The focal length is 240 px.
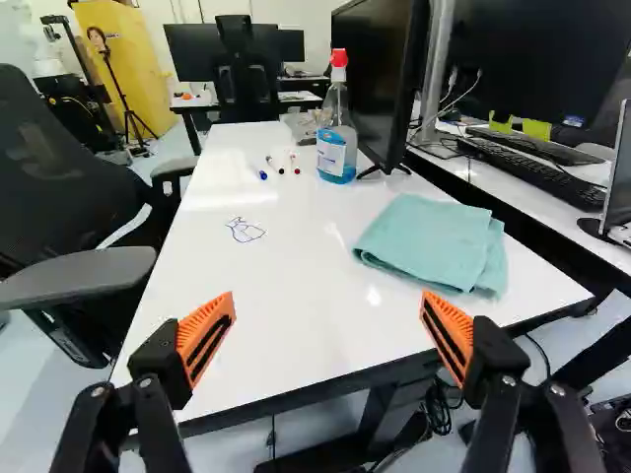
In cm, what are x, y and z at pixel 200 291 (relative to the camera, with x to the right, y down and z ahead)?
(-16.9, 6.2, 31.9)

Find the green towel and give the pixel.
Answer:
[434,241]

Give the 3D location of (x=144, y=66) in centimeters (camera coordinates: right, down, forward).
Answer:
(-272.3, -270.8, 345.2)

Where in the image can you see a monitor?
(380, 79)

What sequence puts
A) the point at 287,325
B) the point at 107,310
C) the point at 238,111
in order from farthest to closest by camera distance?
1. the point at 238,111
2. the point at 107,310
3. the point at 287,325

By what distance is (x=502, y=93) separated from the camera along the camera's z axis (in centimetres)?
61.2

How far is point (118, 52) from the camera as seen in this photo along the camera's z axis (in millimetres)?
3007

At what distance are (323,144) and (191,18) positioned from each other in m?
5.867

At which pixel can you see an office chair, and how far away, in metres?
(79, 281), 0.305 metres

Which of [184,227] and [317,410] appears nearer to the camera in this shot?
[184,227]

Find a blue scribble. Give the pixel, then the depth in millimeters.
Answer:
[245, 231], 432 millimeters

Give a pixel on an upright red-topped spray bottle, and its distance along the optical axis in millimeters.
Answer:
[337, 148], 545 millimeters

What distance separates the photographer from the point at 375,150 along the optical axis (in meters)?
0.581

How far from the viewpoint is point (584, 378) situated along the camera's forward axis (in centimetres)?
54.1

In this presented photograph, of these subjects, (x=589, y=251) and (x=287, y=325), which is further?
(x=589, y=251)

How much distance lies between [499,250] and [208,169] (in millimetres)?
713

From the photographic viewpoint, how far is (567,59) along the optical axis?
0.474 metres

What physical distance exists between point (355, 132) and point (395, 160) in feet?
0.374

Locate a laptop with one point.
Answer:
[619, 187]

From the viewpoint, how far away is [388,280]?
338mm

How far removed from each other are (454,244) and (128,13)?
5.176 metres

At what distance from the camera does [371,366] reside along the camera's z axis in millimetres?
243

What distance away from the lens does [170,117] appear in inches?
167.21
